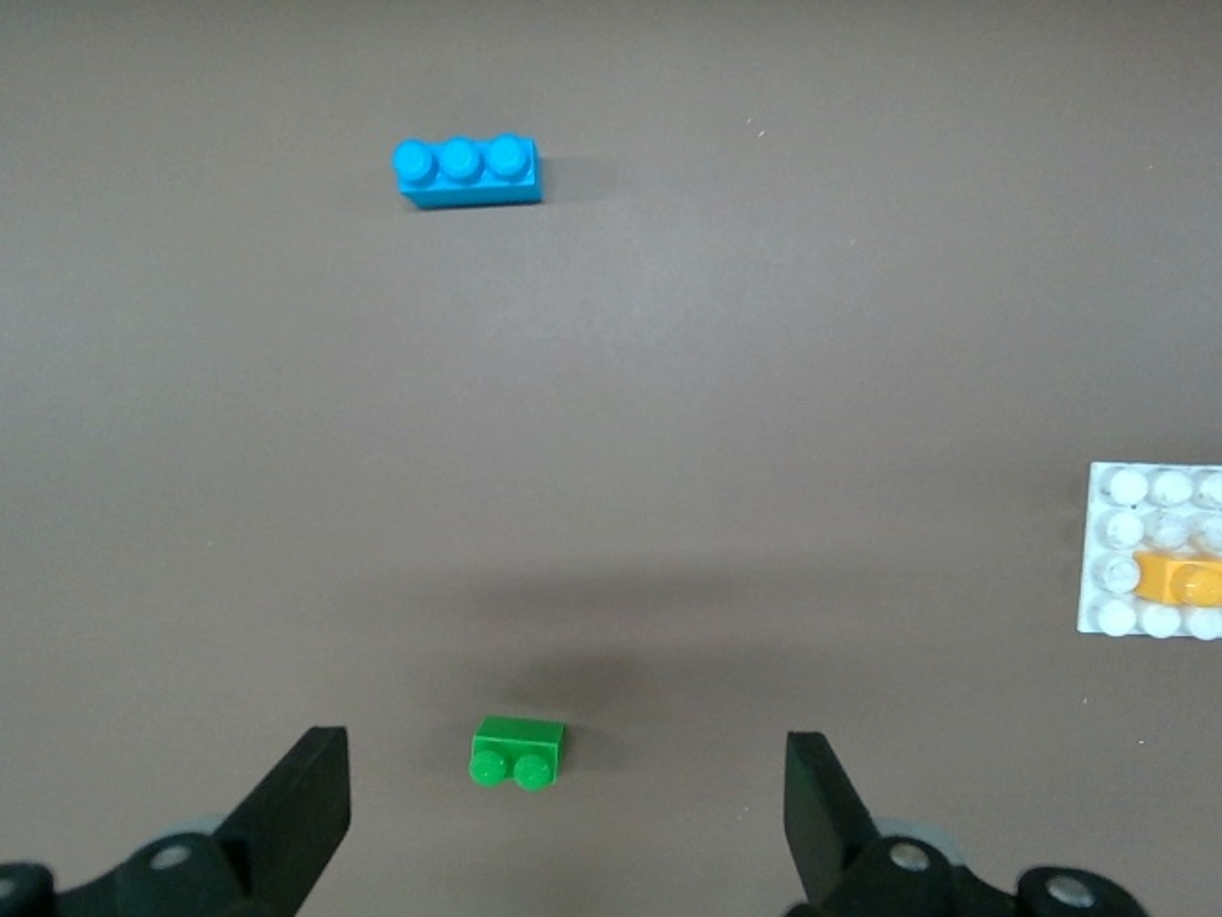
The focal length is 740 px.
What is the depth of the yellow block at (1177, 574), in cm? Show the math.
Actual size ≈ 3.3 cm
Edge pixels: (1176, 605), (1179, 557)
Size in the image = √((1179 - 1176)² + (605 - 557)²) = 48 px
Distance from the camera = focal length · actual size / size in the image = 740 · 3.3 / 48 = 50.9 cm
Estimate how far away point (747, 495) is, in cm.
55.1
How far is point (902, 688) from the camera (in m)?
0.559
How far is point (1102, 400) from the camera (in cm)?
53.7
